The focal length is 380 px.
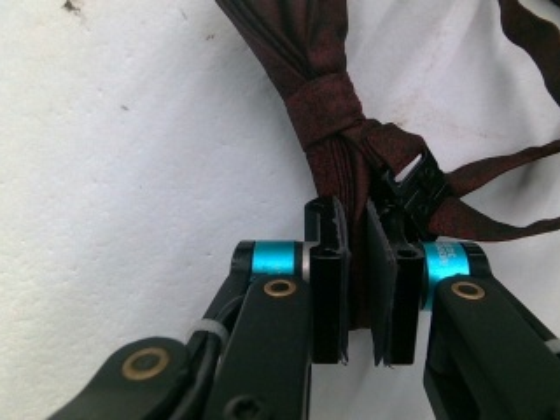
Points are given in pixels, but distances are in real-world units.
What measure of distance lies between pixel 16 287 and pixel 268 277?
3.70 inches

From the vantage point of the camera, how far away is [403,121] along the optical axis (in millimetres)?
122

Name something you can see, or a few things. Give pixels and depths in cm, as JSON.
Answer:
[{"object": "small black clasp", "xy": [412, 179], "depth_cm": 8.9}, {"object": "knot", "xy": [328, 109], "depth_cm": 9.1}]

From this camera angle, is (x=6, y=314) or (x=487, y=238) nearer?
(x=487, y=238)

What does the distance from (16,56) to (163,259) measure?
87mm

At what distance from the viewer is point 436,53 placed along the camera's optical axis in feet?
0.413

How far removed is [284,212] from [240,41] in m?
0.062

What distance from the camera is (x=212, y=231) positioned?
0.120 metres

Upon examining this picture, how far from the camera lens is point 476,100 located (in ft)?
0.399

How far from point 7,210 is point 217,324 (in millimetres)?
98

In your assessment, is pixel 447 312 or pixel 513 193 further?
pixel 513 193

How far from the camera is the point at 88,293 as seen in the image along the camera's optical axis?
0.119m

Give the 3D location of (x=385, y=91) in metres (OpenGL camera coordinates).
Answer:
(0.036, 0.040, -0.124)

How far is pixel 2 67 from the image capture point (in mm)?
136

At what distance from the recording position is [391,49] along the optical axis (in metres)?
0.127

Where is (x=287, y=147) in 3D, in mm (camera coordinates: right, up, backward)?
(3, 20, -123)

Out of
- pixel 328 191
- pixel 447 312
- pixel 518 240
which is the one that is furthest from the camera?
pixel 518 240

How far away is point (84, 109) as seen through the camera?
0.131 m
